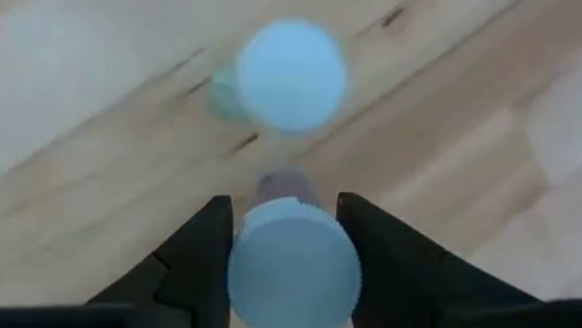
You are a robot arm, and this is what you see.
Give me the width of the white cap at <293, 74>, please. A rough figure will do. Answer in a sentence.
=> From the image, the width of the white cap at <293, 74> is estimated at 26 millimetres.
